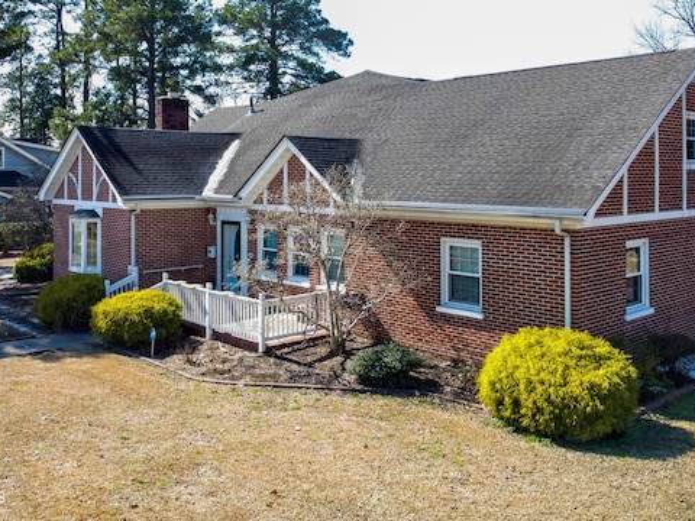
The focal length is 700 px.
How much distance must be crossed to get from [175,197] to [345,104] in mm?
6101

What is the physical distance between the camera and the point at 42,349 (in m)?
15.3

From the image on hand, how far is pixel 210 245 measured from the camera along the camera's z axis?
788 inches

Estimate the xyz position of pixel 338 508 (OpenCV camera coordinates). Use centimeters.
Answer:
(-10, 270, 763)

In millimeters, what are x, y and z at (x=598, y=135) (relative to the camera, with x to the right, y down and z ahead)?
(4710, -2348, 13097)

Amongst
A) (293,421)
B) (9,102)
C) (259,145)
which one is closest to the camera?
(293,421)

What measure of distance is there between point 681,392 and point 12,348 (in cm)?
1350

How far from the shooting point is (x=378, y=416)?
1083 centimetres

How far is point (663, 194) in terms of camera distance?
45.5 feet

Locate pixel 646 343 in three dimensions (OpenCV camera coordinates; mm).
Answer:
(5825, 1622, 13597)

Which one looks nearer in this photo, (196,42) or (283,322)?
(283,322)

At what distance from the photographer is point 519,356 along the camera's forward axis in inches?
412

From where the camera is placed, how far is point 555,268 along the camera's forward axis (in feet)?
39.8

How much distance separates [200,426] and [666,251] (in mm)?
9877

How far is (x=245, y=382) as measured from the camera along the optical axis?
12598 mm

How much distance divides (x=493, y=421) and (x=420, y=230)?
193 inches

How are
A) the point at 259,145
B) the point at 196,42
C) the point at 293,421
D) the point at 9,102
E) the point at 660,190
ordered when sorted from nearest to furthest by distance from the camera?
the point at 293,421
the point at 660,190
the point at 259,145
the point at 196,42
the point at 9,102

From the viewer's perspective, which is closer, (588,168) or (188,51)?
(588,168)

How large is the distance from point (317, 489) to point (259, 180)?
34.7 ft

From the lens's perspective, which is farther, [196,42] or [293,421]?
[196,42]

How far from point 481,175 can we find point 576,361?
16.2 ft

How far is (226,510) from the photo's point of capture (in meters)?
7.59

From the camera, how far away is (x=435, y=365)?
1356cm
